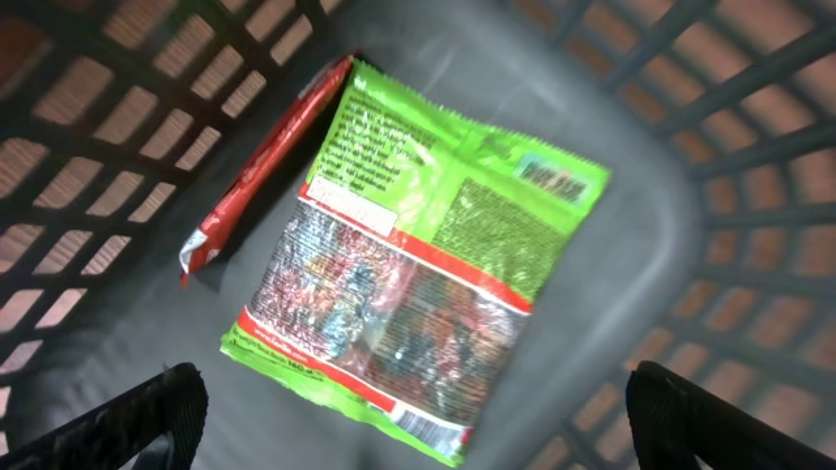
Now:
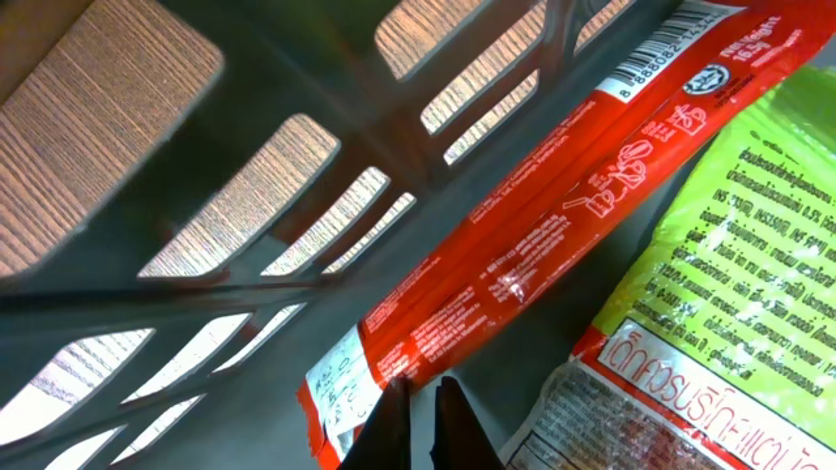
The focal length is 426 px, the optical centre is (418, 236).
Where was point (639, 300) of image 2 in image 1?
[319, 166]
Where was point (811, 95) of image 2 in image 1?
[373, 71]
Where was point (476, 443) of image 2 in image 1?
on the gripper
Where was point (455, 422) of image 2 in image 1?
on the gripper
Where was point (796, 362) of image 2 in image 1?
[377, 178]
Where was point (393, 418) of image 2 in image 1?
on the gripper
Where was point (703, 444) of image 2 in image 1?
[347, 219]
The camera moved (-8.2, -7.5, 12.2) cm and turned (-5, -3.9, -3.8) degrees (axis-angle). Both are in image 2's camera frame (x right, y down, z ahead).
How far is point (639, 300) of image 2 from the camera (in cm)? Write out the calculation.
In image 1: (319, 166)
Lens distortion: small
Corrected for the turn = (319, 166) rotated by (5, 3.9, 3.8) degrees = (354, 123)
Shift in x = 354 - 639 = -285 px
Pixels from centre = 354 - 418 = -64 px
Depth = (focal length × move right - pixels from centre × move ahead) / shift = (426 × (-8.2) - (-64) × 12.2) / (-285) = (-3493.2 - (-780.8)) / (-285) = -2712.4 / (-285) = 9.5 cm
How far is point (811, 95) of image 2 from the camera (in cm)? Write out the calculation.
In image 1: (373, 71)
Lens distortion: small
Corrected for the turn = (373, 71) rotated by (5, 3.9, 3.8) degrees = (414, 26)
Shift in x = 414 - 811 = -397 px
Pixels from centre = 414 - 418 = -4 px
Depth = (focal length × move right - pixels from centre × move ahead) / shift = (426 × (-8.2) - (-4) × 12.2) / (-397) = (-3493.2 - (-48.8)) / (-397) = -3444.4 / (-397) = 8.7 cm
